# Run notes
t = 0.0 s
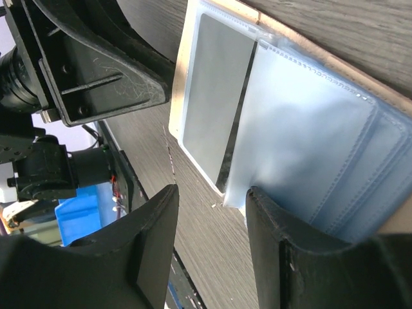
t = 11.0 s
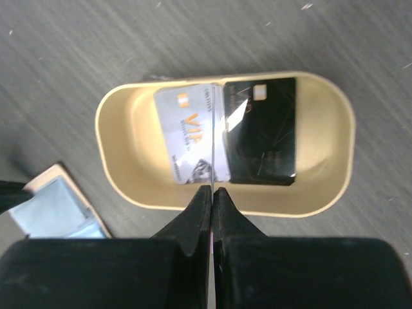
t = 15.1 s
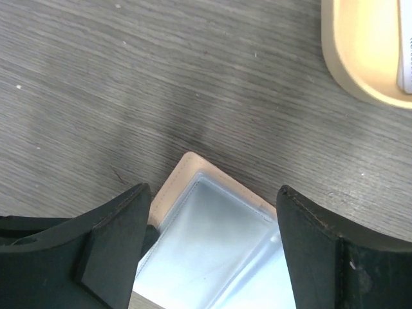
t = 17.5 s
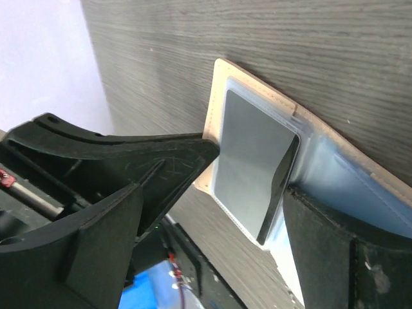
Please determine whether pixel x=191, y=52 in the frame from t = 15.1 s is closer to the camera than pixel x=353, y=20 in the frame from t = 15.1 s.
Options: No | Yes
No
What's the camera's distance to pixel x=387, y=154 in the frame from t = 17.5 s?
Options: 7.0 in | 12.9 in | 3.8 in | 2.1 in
3.8 in
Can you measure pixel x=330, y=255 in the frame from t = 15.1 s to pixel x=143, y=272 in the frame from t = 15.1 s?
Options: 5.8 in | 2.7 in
5.8 in
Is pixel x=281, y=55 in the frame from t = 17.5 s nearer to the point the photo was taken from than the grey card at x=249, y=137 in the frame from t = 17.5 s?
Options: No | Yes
Yes
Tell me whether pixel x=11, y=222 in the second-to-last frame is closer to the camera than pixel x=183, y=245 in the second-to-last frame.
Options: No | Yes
Yes
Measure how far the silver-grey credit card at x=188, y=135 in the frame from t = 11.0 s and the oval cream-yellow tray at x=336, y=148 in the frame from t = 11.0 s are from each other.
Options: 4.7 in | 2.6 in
4.7 in
